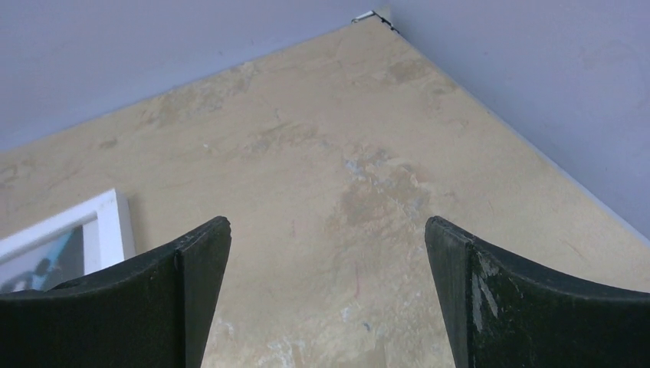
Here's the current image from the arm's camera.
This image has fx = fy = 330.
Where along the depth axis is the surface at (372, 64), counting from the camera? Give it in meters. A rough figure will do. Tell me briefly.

In camera coordinates, the surface at (372, 64) has a depth of 0.42 m.

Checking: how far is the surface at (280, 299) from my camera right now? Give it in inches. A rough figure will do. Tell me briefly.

In camera coordinates, the surface at (280, 299) has a depth of 10 in.

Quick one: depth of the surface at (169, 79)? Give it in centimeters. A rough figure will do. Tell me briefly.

In camera coordinates, the surface at (169, 79) has a depth of 48 cm.

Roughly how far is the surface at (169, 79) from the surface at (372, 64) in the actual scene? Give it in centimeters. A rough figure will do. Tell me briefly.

Going straight from the surface at (169, 79) to the surface at (372, 64) covers 29 cm.

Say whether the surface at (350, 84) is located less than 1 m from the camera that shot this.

Yes

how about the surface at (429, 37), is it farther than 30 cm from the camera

Yes

